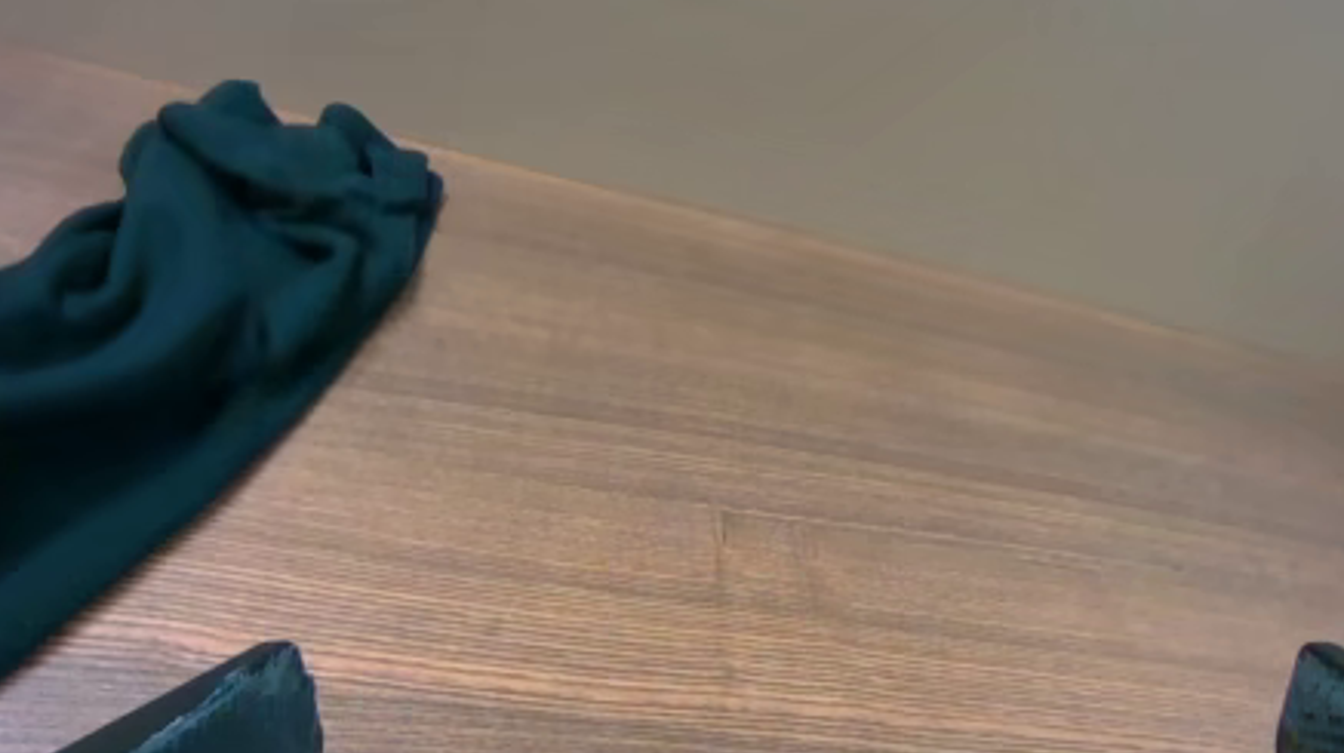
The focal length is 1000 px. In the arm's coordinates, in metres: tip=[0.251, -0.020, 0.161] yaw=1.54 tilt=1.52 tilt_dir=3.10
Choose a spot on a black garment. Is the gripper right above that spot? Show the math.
Black garment: pixel (56, 394)
Spot straight below the gripper: below the image
Offset right in the image ≈ -0.175 m
Offset up in the image ≈ 0.164 m
Image right, in the arm's axes = (cos(yaw), sin(yaw)) = (cos(1.54), sin(1.54)) = (0.031, 1.000)
Image up, in the arm's axes = (-sin(yaw), cos(yaw)) = (-1.000, 0.031)
Move = offset right × image right + offset up × image up = -0.175 × (0.031, 1.000) + 0.164 × (-1.000, 0.031) = (-0.169, -0.170) m
Goal = tip + move = (0.251, -0.020) + (-0.169, -0.170) = (0.082, -0.190) m
Length of the move = √((-0.169)² + (-0.170)²) = 0.240 m
Lined up (within 0.02 m)? 0.240 ≥ 0.02, so no
